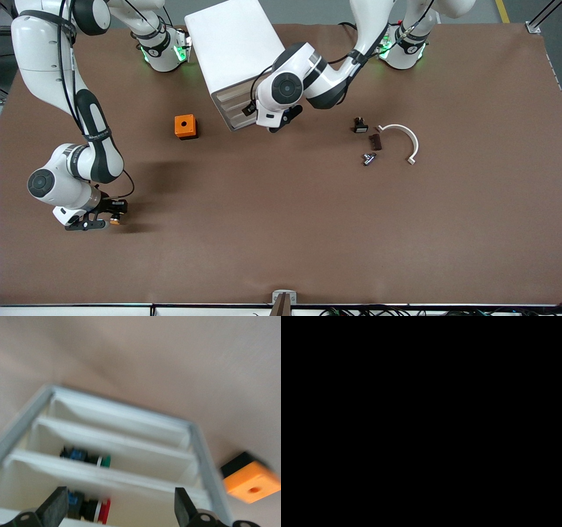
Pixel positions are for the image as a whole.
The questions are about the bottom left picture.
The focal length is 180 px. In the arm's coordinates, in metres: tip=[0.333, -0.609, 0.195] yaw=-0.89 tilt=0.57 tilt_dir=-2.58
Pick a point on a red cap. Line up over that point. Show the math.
Red cap: at (104, 512)
Spot straight below the gripper: (134, 395)
Error right in the image ≈ -0.031 m
Error up in the image ≈ -0.089 m
Image right, in the arm's axes = (cos(yaw), sin(yaw)) = (cos(-0.89), sin(-0.89)) = (0.629, -0.777)
Image up, in the arm's axes = (-sin(yaw), cos(yaw)) = (0.777, 0.629)
Move = error right × image right + error up × image up = -0.031 × (0.629, -0.777) + (-0.089) × (0.777, 0.629) = (-0.089, -0.032) m
New position = tip + move = (0.333, -0.609) + (-0.089, -0.032) = (0.244, -0.641) m
Length of the move = √((-0.089)² + (-0.032)²) = 0.095 m
Lined up already (within 0.02 m)? 0.095 ≥ 0.02, so no
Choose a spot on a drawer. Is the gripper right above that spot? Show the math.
Drawer: at (122, 415)
Spot straight below the gripper: (134, 395)
Error right in the image ≈ -0.020 m
Error up in the image ≈ -0.028 m
Image right, in the arm's axes = (cos(yaw), sin(yaw)) = (cos(-0.89), sin(-0.89)) = (0.629, -0.777)
Image up, in the arm's axes = (-sin(yaw), cos(yaw)) = (0.777, 0.629)
Move = error right × image right + error up × image up = -0.020 × (0.629, -0.777) + (-0.028) × (0.777, 0.629) = (-0.034, -0.002) m
New position = tip + move = (0.333, -0.609) + (-0.034, -0.002) = (0.299, -0.611) m
Length of the move = √((-0.034)² + (-0.002)²) = 0.034 m
Lined up (within 0.02 m)? 0.034 ≥ 0.02, so no
